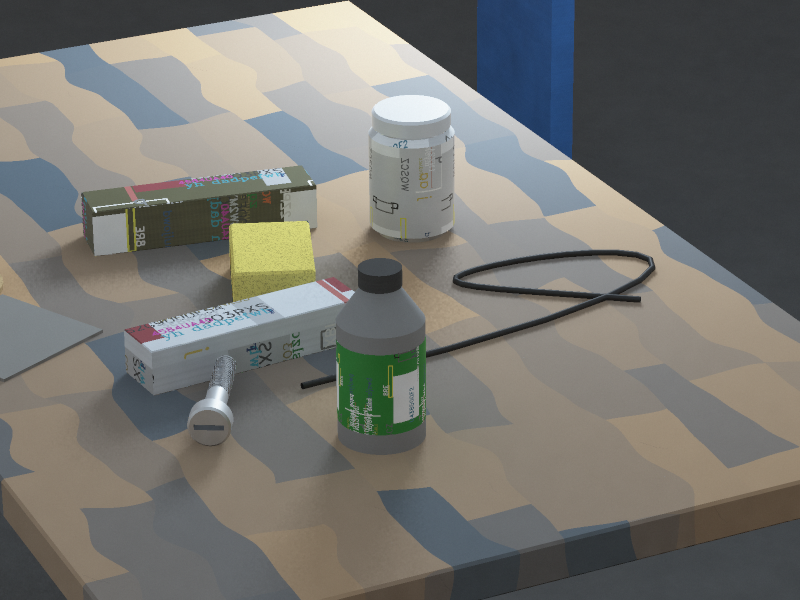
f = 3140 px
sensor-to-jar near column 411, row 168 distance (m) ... 2.43
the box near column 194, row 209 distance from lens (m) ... 2.45
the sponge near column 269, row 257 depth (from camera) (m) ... 2.35
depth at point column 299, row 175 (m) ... 2.49
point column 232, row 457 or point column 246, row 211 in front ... point column 232, row 457
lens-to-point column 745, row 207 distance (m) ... 4.13
